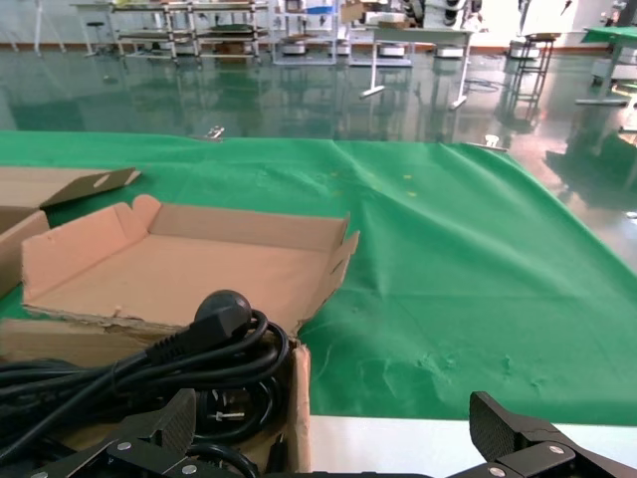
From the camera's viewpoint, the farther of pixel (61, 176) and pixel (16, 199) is pixel (61, 176).
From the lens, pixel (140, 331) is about 286 mm away.
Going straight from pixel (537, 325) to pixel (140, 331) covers 322 mm.
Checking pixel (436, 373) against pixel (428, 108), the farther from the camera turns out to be pixel (428, 108).
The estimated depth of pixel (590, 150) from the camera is 2366 mm.
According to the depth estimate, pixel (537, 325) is 331 mm from the camera.
